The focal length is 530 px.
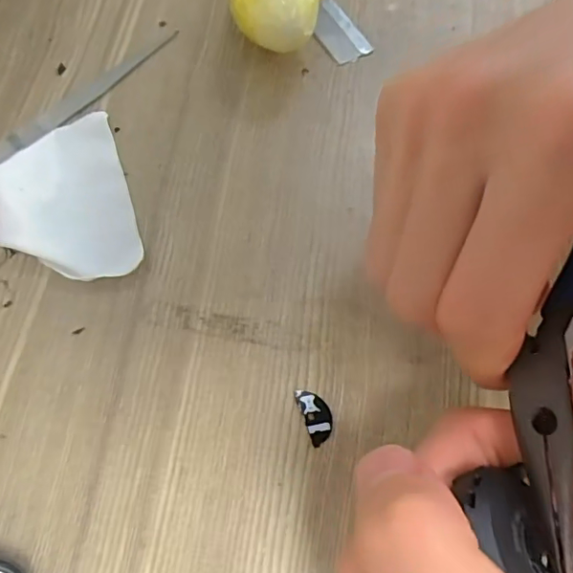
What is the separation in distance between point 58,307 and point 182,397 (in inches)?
2.40

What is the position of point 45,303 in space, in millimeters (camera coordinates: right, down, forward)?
(-93, 7, 200)

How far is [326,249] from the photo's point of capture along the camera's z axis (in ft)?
0.70

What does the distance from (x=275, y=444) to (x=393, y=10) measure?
216 millimetres

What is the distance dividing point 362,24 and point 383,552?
0.798 feet

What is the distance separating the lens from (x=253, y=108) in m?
0.24

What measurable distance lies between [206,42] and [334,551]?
225 millimetres

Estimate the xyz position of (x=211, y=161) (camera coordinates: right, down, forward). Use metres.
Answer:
(-0.033, -0.055, 0.231)

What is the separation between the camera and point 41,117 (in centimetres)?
23.6

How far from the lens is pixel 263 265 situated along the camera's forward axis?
0.21 metres

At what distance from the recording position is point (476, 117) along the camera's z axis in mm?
124

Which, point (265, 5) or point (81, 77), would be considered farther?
point (81, 77)

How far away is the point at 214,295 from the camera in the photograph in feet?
0.67

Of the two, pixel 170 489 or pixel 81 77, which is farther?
pixel 81 77

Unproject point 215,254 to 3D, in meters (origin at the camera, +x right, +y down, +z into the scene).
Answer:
(-0.028, -0.013, 0.210)

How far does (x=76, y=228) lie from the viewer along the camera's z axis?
0.21 m

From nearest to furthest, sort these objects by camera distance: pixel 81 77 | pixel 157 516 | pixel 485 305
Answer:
pixel 485 305, pixel 157 516, pixel 81 77

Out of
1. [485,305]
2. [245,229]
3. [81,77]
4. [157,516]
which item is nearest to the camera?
[485,305]

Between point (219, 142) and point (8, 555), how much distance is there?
0.582 ft

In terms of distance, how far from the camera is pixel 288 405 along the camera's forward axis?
0.19m

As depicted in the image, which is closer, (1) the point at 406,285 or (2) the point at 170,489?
(1) the point at 406,285

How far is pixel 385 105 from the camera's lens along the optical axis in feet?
0.53
